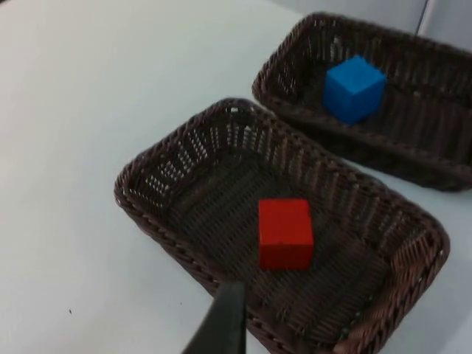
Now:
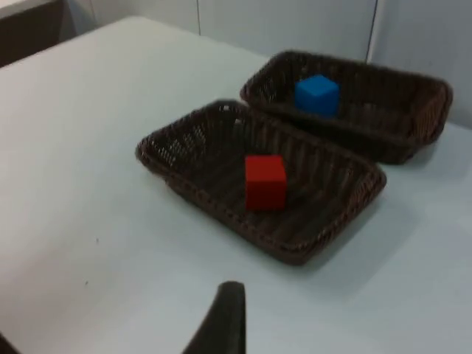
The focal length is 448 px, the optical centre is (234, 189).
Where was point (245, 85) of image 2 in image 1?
[260, 75]
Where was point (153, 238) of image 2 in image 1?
[140, 306]
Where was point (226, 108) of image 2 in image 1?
[233, 110]
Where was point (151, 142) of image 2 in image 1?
[136, 172]
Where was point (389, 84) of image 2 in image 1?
[450, 68]
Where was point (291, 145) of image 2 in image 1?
[319, 172]
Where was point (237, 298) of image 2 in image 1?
on the gripper
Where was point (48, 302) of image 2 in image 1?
out of view
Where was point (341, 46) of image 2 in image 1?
[386, 4]
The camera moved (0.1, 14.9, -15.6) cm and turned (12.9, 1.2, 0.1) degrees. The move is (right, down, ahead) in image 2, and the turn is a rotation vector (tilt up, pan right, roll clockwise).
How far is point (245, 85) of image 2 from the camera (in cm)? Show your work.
Same point in image 1: (260, 75)
Lens distortion: small
Without the rotation = (260, 75) rotated by (-12.9, -1.2, -0.1) degrees = (250, 178)
Disparity in y = 178 - 85 = 93 px
Pixels from centre = 178 - 189 = -11 px
Depth = (focal length * move down - pixels from centre * move ahead) / disparity = (448 * 14.9 - (-11) * (-15.6)) / 93 = (6675.2 - 171.6) / 93 = 6503.6 / 93 = 69.9 cm
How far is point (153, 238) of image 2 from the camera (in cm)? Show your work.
Same point in image 1: (140, 306)
Lens distortion: small
Without the rotation = (140, 306) rotated by (-12.9, -1.2, -0.1) degrees = (121, 424)
Disparity in y = 424 - 238 = 186 px
Pixels from centre = 424 - 189 = 235 px
Depth = (focal length * move down - pixels from centre * move ahead) / disparity = (448 * 14.9 - 235 * (-15.6)) / 186 = (6675.2 - (-3666)) / 186 = 10341.2 / 186 = 55.6 cm
